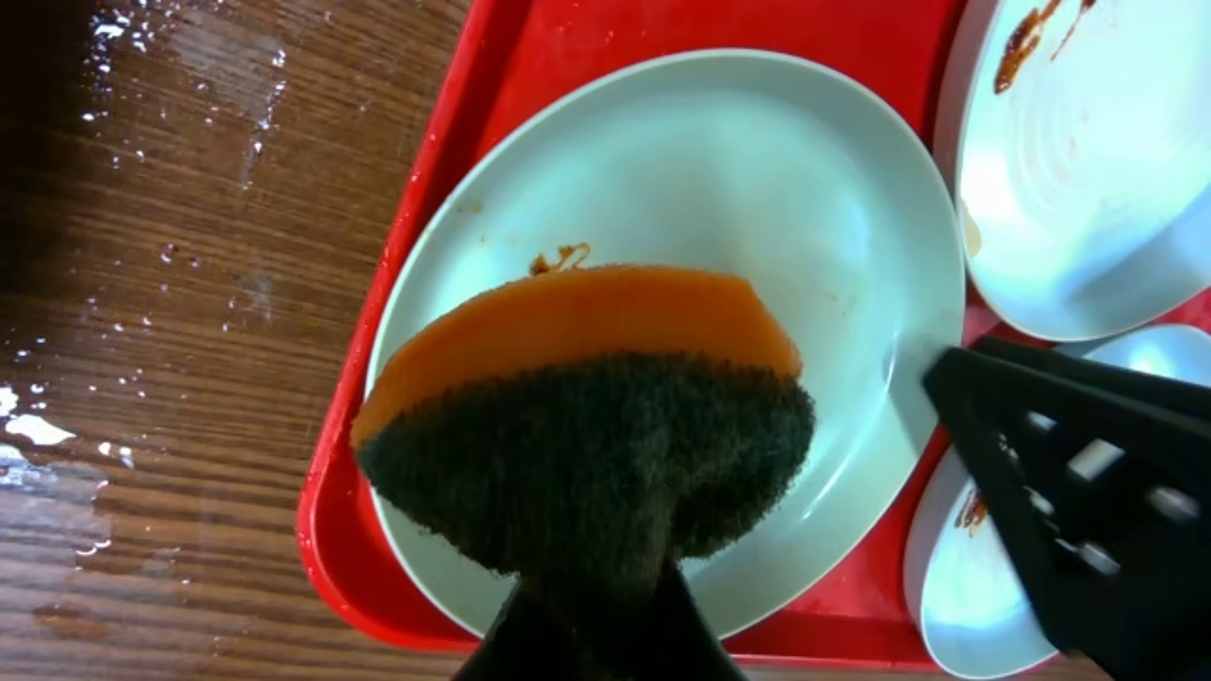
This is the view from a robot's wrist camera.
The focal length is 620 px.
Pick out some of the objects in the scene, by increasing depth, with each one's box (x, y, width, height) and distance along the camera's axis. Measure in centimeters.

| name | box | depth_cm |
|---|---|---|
| red tray | [297, 0, 666, 670] | 14.3 |
| white plate | [369, 51, 596, 585] | 17.3 |
| white plate | [935, 0, 276, 340] | 22.0 |
| white plate | [904, 325, 307, 354] | 29.8 |

